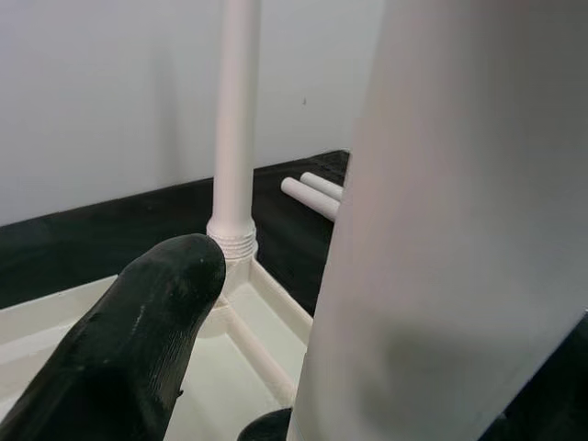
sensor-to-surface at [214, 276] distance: 8.8cm
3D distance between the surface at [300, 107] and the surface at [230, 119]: 32.2cm
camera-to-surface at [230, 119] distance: 30.2cm
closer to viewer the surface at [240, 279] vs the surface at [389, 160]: the surface at [389, 160]
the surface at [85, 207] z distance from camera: 45.5cm
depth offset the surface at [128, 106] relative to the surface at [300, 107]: -18.1cm
